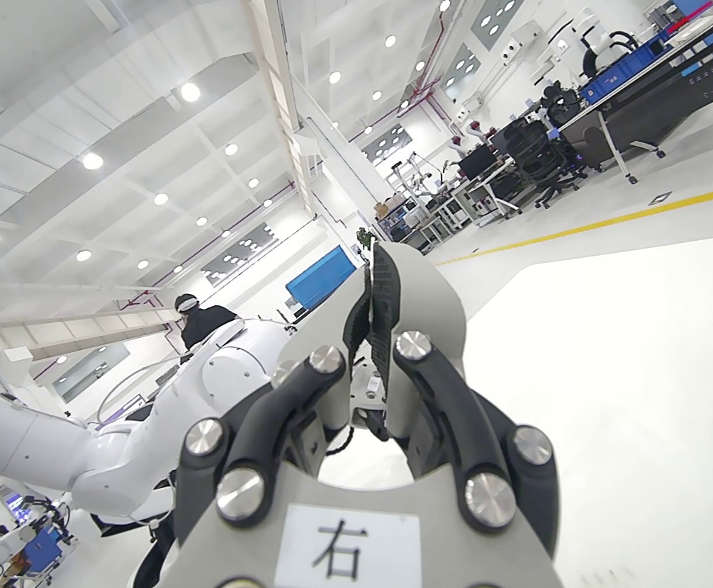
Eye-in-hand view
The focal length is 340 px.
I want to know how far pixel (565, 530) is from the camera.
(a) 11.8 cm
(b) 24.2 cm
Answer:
b
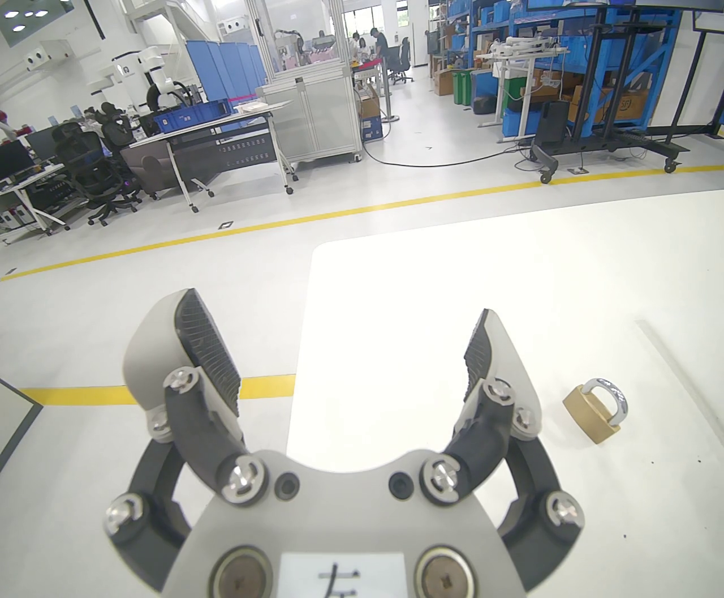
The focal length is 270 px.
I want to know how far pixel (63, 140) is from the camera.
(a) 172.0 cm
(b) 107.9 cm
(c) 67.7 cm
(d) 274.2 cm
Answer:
d
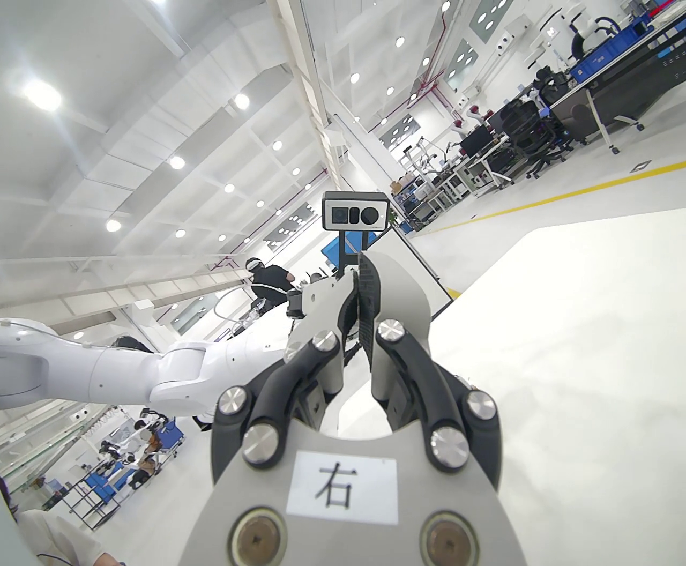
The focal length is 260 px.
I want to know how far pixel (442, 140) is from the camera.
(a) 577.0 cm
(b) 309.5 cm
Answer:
a
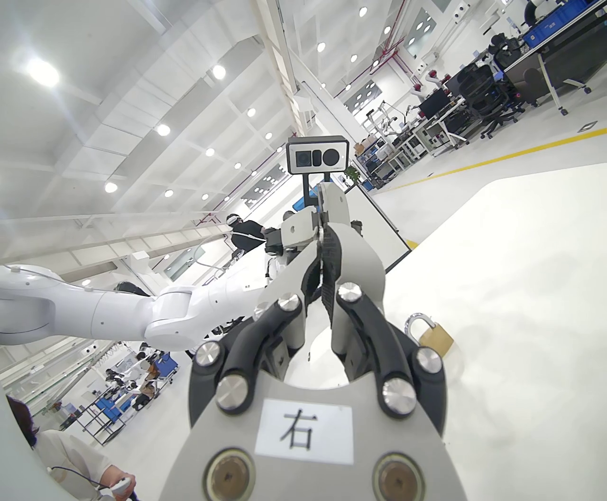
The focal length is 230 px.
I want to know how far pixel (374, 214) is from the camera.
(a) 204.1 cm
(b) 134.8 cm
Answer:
a
